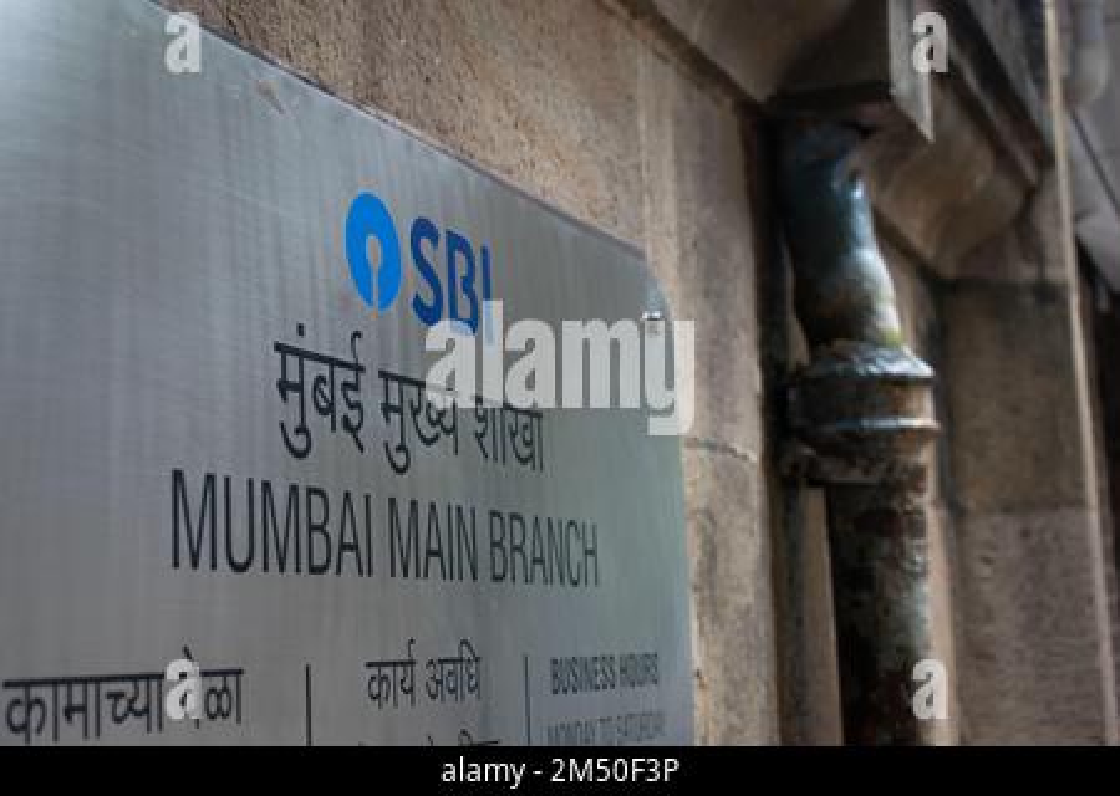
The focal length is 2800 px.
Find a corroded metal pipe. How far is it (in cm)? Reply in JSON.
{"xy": [859, 431], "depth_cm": 291.0}
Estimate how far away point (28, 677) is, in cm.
169.4
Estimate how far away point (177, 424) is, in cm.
181.1
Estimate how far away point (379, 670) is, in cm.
198.0
